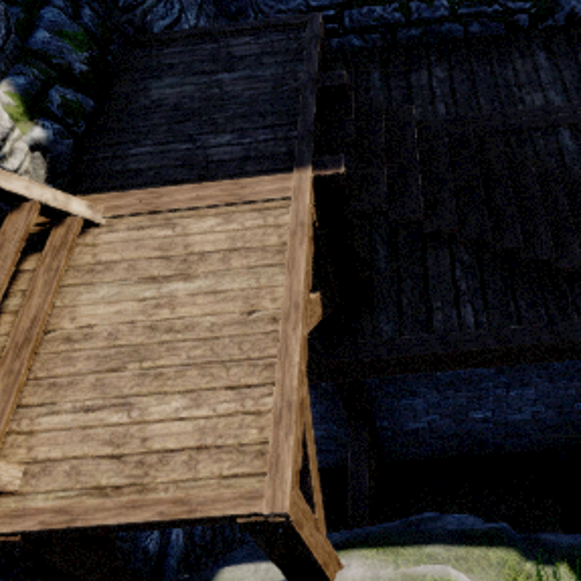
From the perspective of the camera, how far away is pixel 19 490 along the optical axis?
4635 millimetres

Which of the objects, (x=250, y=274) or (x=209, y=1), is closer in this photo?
(x=250, y=274)

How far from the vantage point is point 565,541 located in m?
6.24

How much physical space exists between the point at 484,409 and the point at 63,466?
5.91 metres

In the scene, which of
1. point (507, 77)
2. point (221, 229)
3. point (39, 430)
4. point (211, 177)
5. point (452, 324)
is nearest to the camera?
point (39, 430)

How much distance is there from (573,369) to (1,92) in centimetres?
695

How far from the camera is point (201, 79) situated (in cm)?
745

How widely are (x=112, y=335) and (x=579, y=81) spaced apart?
7.71 meters

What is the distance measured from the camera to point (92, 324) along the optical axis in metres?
5.47

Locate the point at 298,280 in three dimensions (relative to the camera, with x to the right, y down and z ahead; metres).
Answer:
(0.10, -0.07, 5.20)

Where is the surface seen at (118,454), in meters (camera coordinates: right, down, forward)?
(-1.12, 1.13, 4.63)

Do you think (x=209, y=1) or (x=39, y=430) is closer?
(x=39, y=430)

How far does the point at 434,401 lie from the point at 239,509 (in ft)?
16.7

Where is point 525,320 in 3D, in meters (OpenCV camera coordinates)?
(2.62, 0.34, 6.83)

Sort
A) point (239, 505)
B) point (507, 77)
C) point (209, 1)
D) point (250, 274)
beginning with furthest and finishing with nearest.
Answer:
point (209, 1), point (507, 77), point (250, 274), point (239, 505)

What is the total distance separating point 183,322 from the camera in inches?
206

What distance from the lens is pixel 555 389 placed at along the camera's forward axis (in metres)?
8.24

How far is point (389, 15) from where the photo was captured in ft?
34.2

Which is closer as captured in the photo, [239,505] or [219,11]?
[239,505]

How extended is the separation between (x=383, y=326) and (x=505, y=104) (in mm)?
4305

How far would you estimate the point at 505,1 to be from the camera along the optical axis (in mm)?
10017

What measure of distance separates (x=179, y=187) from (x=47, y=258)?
1276 mm

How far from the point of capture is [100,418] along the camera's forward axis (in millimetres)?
4850
